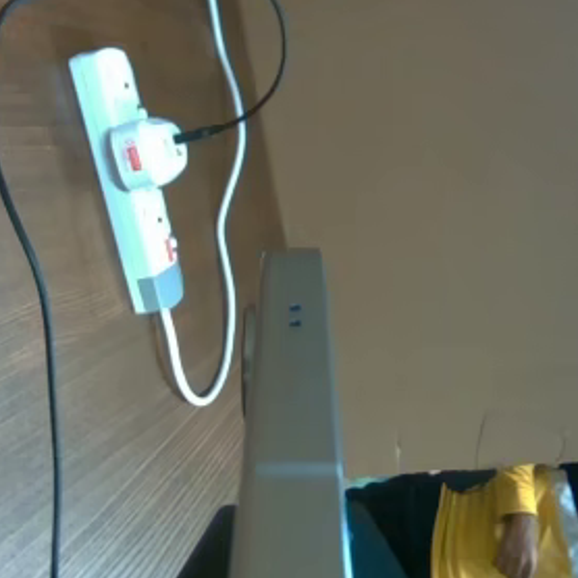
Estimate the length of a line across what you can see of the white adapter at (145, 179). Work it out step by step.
Actual size ≈ 20.5 cm
Edge pixels: (111, 48), (178, 301)
Size in the image = √((178 - 111)² + (301 - 48)²) = 262 px
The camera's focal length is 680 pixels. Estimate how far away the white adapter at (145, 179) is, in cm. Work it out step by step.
Distance = focal length × actual size / size in the image = 680 × 20.5 / 262 = 53.2 cm
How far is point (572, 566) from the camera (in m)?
1.238
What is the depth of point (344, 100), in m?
0.850
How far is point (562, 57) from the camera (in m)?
0.777
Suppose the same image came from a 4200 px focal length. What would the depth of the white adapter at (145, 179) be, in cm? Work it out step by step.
Distance = focal length × actual size / size in the image = 4200 × 20.5 / 262 = 328.6 cm
